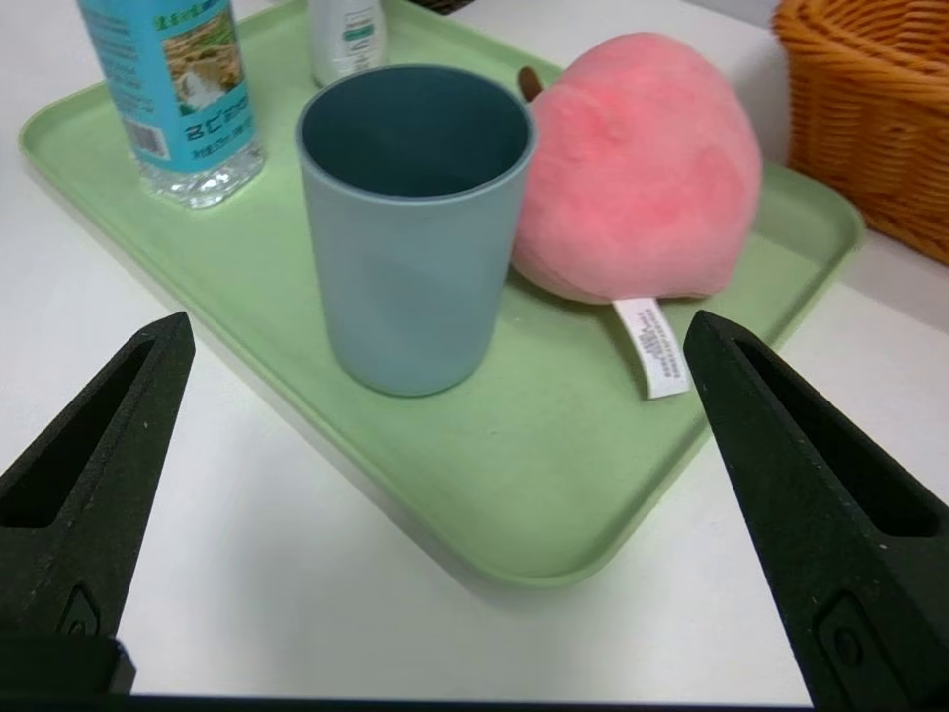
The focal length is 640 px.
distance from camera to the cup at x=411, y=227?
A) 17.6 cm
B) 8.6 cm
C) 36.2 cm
A) 17.6 cm
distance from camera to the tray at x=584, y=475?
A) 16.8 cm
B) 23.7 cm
B) 23.7 cm
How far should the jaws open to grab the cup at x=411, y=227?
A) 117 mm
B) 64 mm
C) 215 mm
B) 64 mm
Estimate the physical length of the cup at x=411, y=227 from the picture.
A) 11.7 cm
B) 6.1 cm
A) 11.7 cm
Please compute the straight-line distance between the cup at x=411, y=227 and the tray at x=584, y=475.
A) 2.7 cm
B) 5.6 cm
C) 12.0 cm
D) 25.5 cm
C) 12.0 cm
